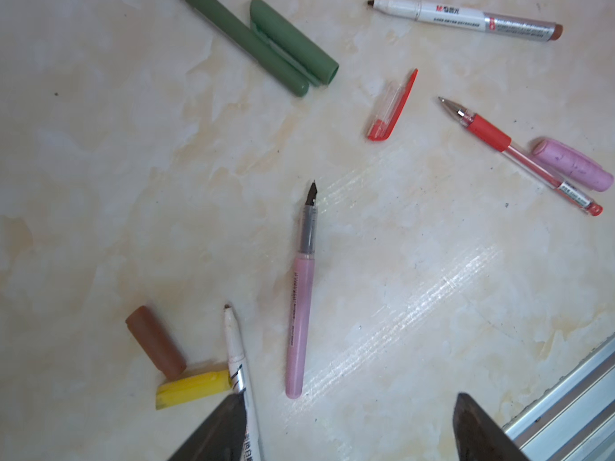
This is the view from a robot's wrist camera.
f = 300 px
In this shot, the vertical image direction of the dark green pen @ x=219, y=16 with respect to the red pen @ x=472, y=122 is up.
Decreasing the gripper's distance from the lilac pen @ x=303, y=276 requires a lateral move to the left.
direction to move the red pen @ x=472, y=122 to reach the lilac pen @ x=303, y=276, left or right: left
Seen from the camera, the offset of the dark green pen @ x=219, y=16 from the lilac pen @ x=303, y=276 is 4 centimeters to the left, 14 centimeters up and 1 centimeter back.
